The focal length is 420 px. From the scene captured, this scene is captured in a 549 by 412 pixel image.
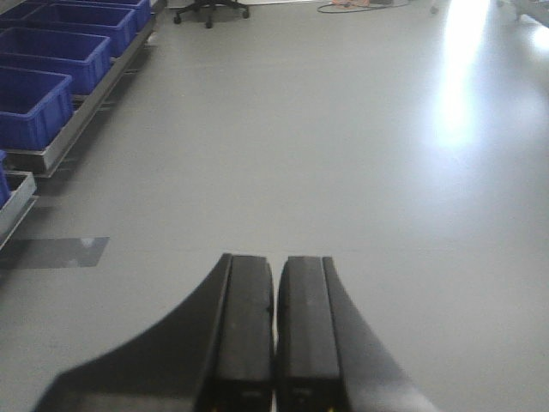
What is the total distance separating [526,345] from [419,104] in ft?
4.67

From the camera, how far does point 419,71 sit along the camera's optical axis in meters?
2.60

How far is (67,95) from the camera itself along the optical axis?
5.549ft

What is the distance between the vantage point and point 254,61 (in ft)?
9.58

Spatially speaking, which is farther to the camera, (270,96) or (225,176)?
(270,96)

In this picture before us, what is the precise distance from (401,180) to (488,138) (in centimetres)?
55.4

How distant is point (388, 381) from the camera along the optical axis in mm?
73

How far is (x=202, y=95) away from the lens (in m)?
2.50

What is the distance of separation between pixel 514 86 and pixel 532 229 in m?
1.23

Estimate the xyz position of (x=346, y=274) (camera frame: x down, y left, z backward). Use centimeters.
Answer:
(27.5, -25.7, -133.8)

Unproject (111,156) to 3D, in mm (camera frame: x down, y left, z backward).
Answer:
(-144, 722, -2011)

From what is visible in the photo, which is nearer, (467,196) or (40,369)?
(40,369)

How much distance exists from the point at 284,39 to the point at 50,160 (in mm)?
2174

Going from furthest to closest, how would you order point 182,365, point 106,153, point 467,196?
1. point 106,153
2. point 467,196
3. point 182,365

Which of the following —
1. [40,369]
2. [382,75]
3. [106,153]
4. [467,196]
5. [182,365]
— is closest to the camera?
[182,365]

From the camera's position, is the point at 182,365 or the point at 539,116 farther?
the point at 539,116

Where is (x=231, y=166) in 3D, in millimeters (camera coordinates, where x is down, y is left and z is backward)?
(-90, 149, -1886)

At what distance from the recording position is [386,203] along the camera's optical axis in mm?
1595

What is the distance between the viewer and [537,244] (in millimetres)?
1388

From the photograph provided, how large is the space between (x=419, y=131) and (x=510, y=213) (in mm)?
629

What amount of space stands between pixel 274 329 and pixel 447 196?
1671 mm

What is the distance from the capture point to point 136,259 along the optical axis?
4.745 feet

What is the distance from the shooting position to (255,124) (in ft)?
7.12
